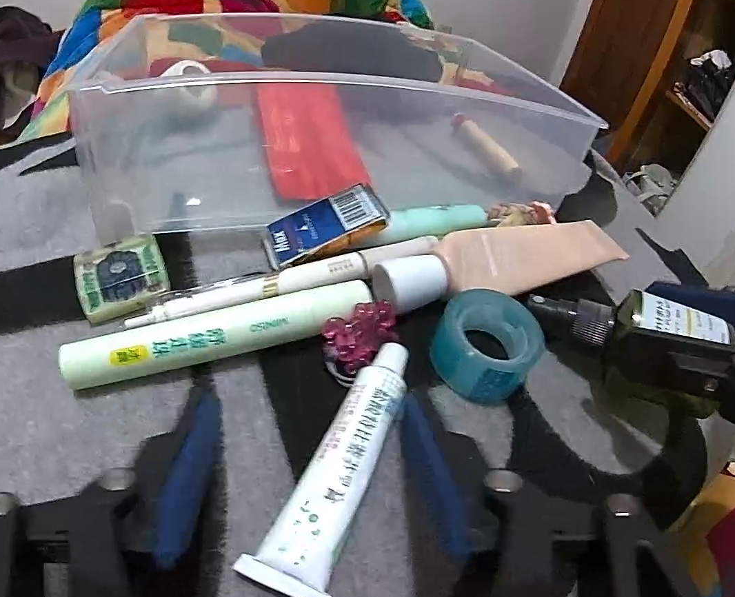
The real-world distance between point (344, 427) and point (354, 546) is approximately 0.034m.
Measured from the camera, point (344, 427) is 0.113m away.
From the lens, point (320, 464) is about 0.106m away.
In this image, the depth of point (433, 193) is roughly 0.200m.
The range from the camera to point (403, 378) is 0.144m.
Point (149, 507) lies at roughly 0.068m from the camera.
Between point (354, 546) and point (108, 298), the lens is nearest to point (354, 546).
